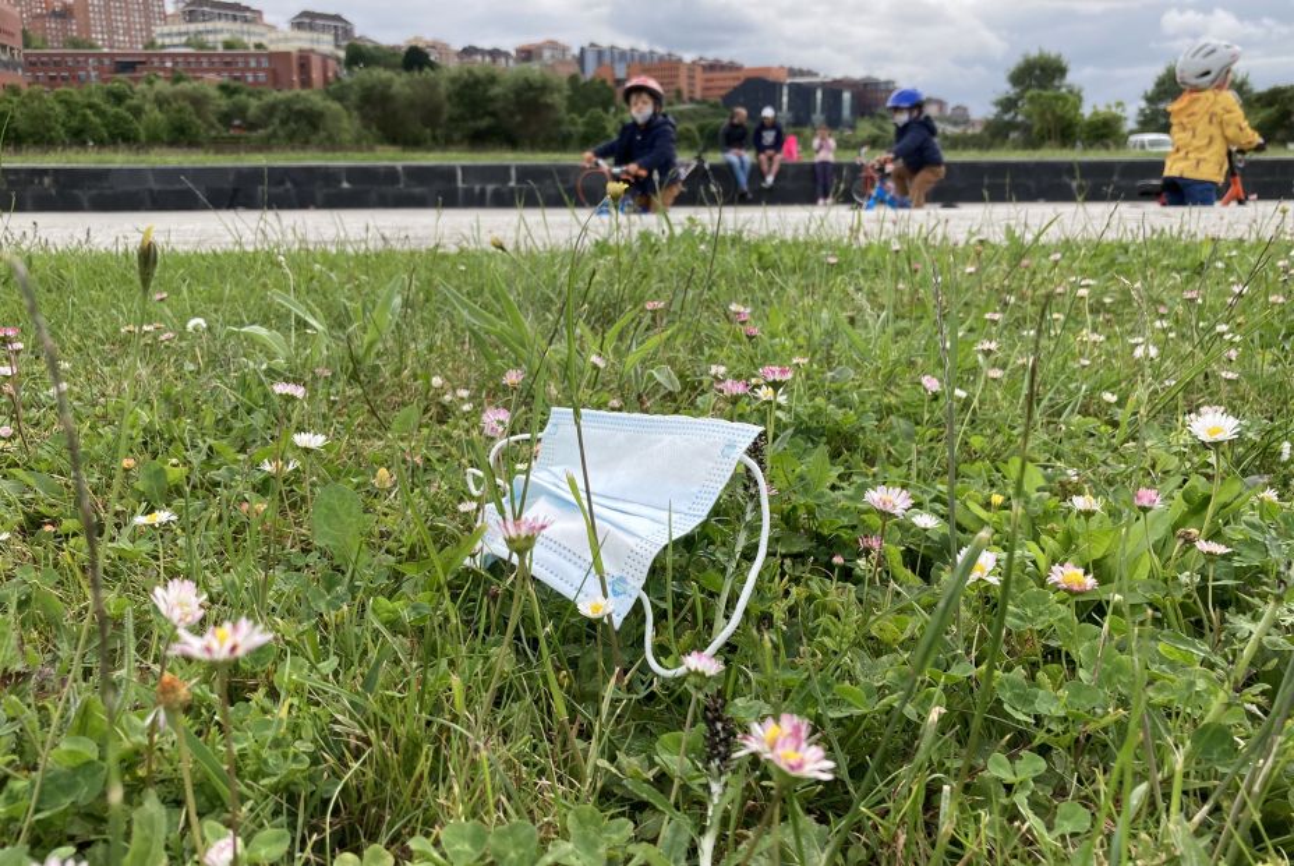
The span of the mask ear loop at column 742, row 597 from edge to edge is 4.9 cm.
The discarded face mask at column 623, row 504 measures 14.2 cm across.
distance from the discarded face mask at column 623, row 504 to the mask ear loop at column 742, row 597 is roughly 8.0 cm
